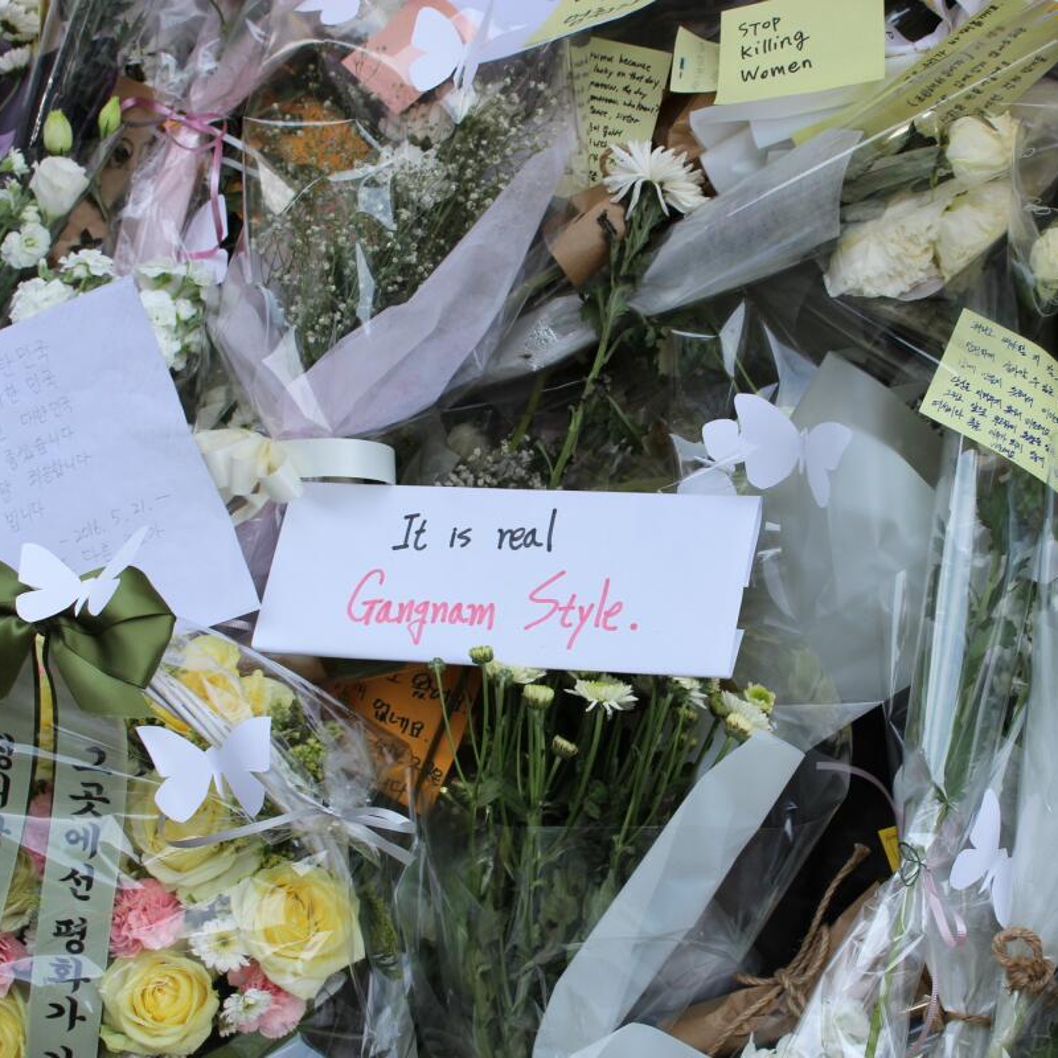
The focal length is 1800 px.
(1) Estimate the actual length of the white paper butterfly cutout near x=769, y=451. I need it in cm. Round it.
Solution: Maybe 7 cm.
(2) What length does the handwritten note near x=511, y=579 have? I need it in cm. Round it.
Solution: Around 22 cm, longest side.
